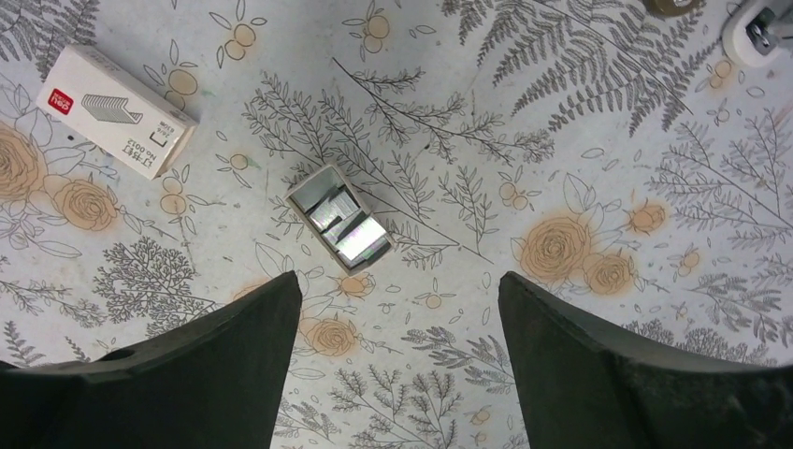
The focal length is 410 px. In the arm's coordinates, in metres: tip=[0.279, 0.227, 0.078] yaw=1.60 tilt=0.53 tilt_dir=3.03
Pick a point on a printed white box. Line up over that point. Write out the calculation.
Printed white box: at (106, 105)
Where the gripper would land: (388, 216)
Offset right in the picture ≈ -0.122 m
Offset up in the picture ≈ 0.061 m
Picture right, in the arm's axes = (cos(yaw), sin(yaw)) = (cos(1.60), sin(1.60)) = (-0.029, 1.000)
Picture up, in the arm's axes = (-sin(yaw), cos(yaw)) = (-1.000, -0.029)
Move = offset right × picture right + offset up × picture up = -0.122 × (-0.029, 1.000) + 0.061 × (-1.000, -0.029) = (-0.057, -0.124) m
Target = tip + move = (0.279, 0.227) + (-0.057, -0.124) = (0.222, 0.103) m
Length of the move = √((-0.057)² + (-0.124)²) = 0.136 m
Lined up to begin with (within 0.02 m)? 0.136 ≥ 0.02, so no
